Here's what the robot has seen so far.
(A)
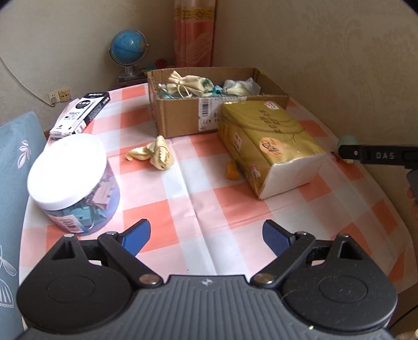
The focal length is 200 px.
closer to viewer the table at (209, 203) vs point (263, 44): the table at (209, 203)
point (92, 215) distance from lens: 17.5 cm
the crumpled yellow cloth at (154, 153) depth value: 24.4 cm
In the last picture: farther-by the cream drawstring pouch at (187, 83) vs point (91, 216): 10.9 cm
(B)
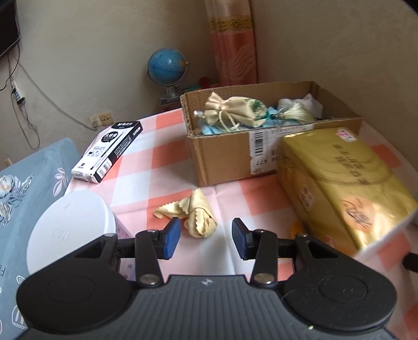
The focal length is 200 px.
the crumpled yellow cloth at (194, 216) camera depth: 16.7 cm
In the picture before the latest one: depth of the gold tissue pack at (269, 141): 20.8 cm
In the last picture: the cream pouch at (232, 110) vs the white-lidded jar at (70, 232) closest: the white-lidded jar
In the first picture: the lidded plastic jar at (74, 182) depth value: 14.8 cm
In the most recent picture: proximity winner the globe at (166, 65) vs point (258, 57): point (258, 57)
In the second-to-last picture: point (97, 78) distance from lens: 98.9 cm
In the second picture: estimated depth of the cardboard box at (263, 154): 20.1 cm
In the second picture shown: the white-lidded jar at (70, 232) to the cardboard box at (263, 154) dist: 19.8 cm
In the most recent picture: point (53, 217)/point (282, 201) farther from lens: point (282, 201)
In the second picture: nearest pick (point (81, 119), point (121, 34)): point (121, 34)
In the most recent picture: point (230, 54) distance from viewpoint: 67.6 cm
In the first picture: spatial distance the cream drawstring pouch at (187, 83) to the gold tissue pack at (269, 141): 16.6 cm
